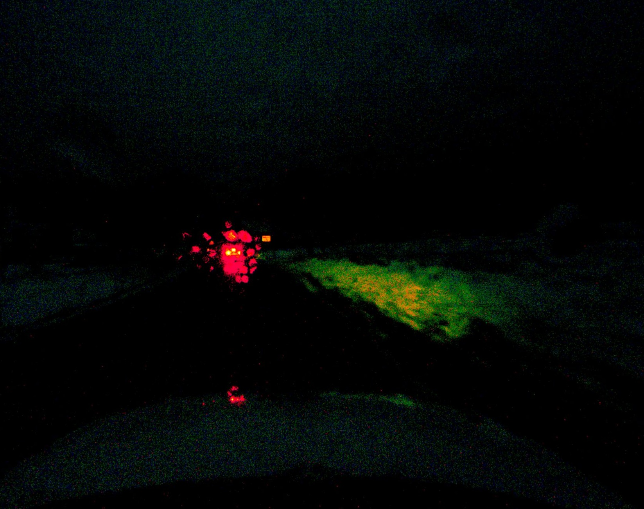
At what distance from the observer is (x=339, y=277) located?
549 inches

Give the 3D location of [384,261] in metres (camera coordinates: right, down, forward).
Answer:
(2.05, 0.23, 12.72)

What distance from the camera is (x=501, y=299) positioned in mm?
5801

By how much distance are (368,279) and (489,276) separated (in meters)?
4.74

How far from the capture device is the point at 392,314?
24.5 ft

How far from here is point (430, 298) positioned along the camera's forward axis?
719cm

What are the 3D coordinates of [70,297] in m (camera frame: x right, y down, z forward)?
(-17.66, 2.98, 25.10)

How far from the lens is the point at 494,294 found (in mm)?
6029

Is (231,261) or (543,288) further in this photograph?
(231,261)

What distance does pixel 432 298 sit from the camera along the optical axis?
7086mm

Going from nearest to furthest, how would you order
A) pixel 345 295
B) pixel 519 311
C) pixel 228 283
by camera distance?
pixel 519 311 → pixel 345 295 → pixel 228 283

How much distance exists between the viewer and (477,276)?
7.22 metres

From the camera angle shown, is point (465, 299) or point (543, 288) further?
point (465, 299)

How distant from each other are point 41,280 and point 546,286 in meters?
46.2

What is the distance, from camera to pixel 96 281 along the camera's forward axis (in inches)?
1442

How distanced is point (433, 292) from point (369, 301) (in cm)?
174

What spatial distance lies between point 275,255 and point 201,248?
87.2 feet

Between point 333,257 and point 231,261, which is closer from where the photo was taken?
point 333,257

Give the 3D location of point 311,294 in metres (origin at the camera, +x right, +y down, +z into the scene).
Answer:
(-0.36, 1.32, 12.85)

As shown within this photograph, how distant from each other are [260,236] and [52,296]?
19920 millimetres

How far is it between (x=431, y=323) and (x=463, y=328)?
2.45 feet

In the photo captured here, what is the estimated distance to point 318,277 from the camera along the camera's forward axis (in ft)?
53.0

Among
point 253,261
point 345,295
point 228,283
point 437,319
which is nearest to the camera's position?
point 437,319
